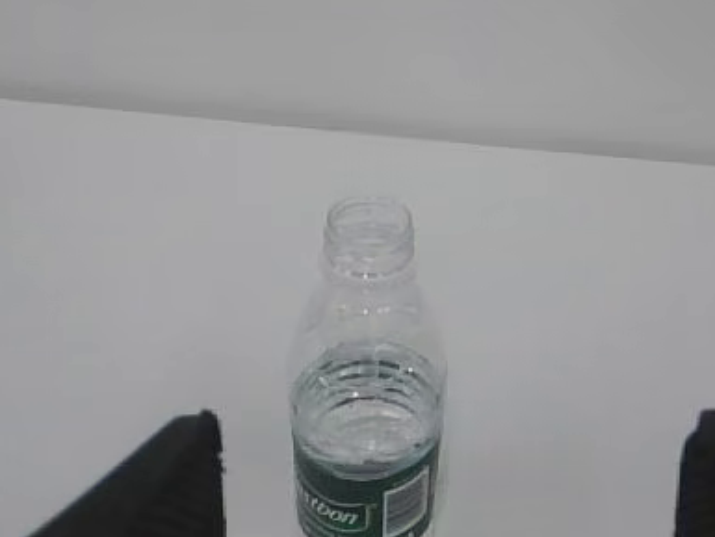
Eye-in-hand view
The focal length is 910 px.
Q1. What's the distance to the spot at pixel [610, 467] from the camera position?
(a) 0.188m
(b) 0.285m
(c) 0.432m
A1. c

Q2. Say whether the spot at pixel [457, 339] is located less than 0.8m from the camera that shot this.
(a) No
(b) Yes
A2. b

Q3. More than 0.08m between the camera and the spot at pixel [710, 519]?
(a) Yes
(b) No
A3. a

Q4. Compare the depth of the spot at pixel [424, 249] and the spot at pixel [467, 413]. Which is farther?
(a) the spot at pixel [424, 249]
(b) the spot at pixel [467, 413]
A4. a

Q5. Estimate the camera's range to the spot at pixel [231, 292].
(a) 1.071m
(b) 0.534m
(c) 0.133m
(d) 0.266m
A5. b

Q6. Work out how far the spot at pixel [231, 292] is from the spot at pixel [422, 513].
(a) 0.494m
(b) 0.323m
(c) 0.756m
(d) 0.211m
A6. d

Q7. In this picture, how far from the camera is the spot at pixel [422, 513]?
(a) 0.367m
(b) 0.767m
(c) 0.175m
(d) 1.603m
A7. a

